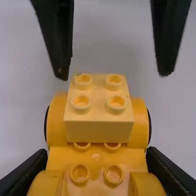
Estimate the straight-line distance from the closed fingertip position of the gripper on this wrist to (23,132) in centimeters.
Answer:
5.6

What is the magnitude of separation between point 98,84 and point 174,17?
4.7 centimetres

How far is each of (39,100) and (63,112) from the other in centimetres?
5.5

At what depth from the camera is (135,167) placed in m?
0.076

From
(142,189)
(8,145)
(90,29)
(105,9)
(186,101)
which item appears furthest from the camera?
(105,9)

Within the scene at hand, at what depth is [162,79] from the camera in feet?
0.495

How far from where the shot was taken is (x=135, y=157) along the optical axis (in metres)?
0.082

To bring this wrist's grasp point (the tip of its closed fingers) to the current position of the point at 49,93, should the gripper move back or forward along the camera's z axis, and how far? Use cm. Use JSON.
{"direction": "forward", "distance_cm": 4.1}

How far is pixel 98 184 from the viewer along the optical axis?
7.0 centimetres

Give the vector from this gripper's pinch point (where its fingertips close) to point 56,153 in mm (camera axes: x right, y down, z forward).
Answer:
(-21, -6, -12)

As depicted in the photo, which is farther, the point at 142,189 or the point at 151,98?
the point at 151,98

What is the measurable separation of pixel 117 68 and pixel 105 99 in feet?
0.287

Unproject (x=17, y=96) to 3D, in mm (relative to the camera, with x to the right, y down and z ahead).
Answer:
(-68, -1, 132)

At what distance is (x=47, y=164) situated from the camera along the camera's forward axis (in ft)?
0.242

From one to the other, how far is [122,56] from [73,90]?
0.106 metres

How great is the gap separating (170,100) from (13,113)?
0.128m

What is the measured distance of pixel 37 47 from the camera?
7.00 inches

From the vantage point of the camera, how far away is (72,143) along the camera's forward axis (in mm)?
82

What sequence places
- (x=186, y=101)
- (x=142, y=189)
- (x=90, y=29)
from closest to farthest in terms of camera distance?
(x=142, y=189), (x=186, y=101), (x=90, y=29)

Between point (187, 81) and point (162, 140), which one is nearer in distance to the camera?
point (162, 140)

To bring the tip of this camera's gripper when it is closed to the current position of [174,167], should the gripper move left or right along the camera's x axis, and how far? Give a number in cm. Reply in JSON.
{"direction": "right", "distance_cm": 3.4}

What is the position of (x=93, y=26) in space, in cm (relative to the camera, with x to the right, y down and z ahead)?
(-0.6, -9.5, 21.1)

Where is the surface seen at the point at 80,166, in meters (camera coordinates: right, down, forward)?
(-0.008, 0.031, 0.072)

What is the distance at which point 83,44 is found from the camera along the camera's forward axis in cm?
18.3

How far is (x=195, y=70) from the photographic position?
0.527ft

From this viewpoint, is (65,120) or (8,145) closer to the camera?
(65,120)

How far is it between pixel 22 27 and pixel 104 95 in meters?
0.185
